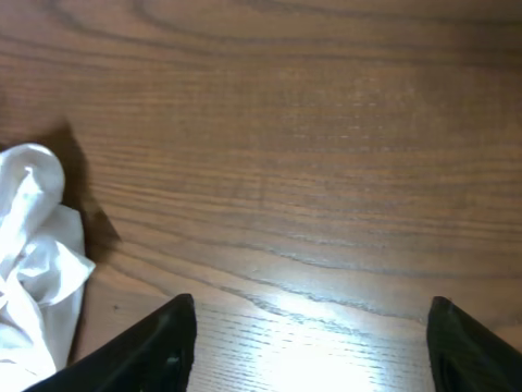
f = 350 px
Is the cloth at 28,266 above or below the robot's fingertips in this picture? above
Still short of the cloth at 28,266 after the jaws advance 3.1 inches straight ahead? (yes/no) yes
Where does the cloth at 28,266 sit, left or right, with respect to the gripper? left
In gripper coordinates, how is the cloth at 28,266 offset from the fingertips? left 9.0 inches; down 3.8 inches; forward 6.2 inches
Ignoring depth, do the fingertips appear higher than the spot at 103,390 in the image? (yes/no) yes
